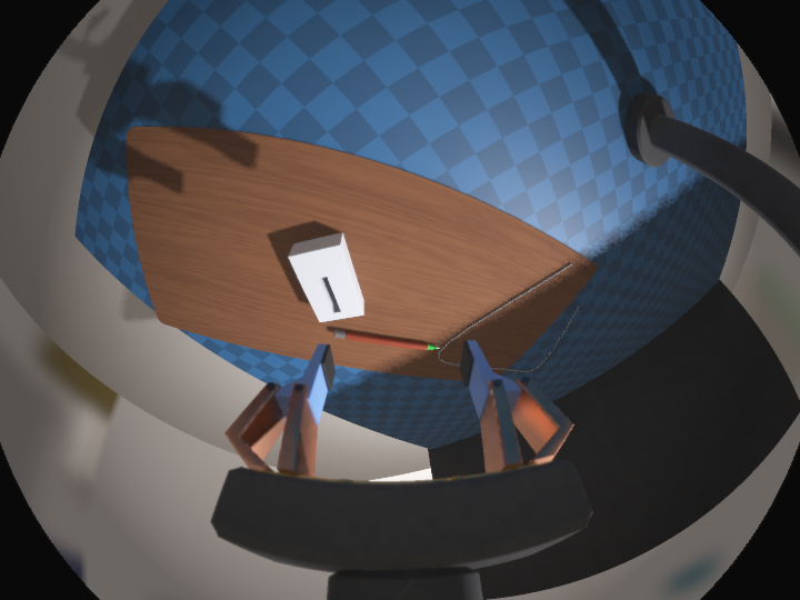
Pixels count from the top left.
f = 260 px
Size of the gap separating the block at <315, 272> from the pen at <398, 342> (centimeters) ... 3.6 cm
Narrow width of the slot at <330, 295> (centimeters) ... 0.9 cm
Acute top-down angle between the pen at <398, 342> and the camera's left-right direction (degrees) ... 19°
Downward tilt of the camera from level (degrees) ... 48°
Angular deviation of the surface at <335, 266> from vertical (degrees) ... 90°
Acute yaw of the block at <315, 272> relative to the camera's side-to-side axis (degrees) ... 82°
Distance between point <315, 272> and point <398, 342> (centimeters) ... 15.2 cm
